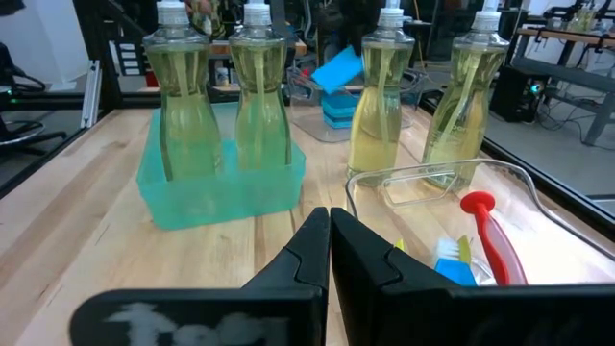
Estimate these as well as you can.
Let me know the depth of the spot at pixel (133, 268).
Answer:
It's roughly 11.9 inches from the lens.
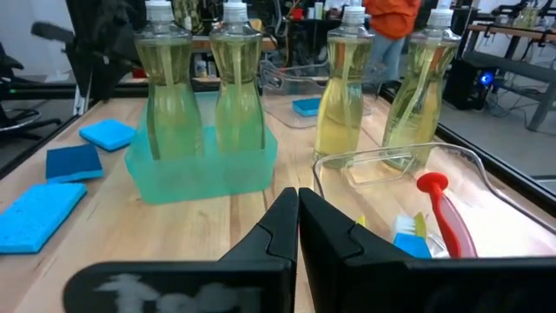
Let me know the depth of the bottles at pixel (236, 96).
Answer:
It's roughly 13.5 inches from the lens.
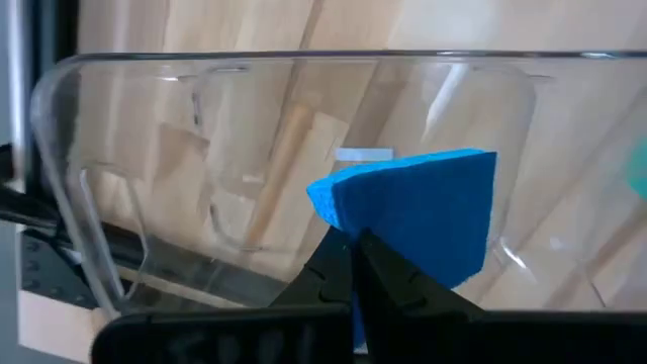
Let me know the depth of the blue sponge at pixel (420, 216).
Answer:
It's roughly 4.5 inches from the lens.
